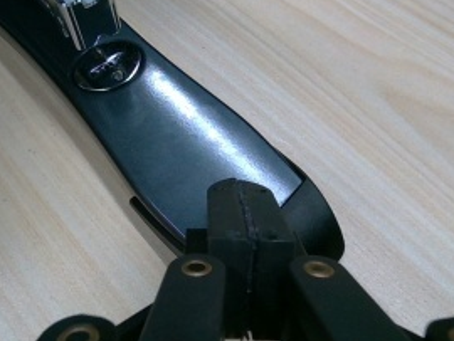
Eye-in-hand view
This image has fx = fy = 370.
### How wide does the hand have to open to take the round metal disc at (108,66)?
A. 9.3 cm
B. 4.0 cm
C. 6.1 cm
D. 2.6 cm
D

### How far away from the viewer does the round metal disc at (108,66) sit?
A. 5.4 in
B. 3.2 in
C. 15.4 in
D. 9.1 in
A

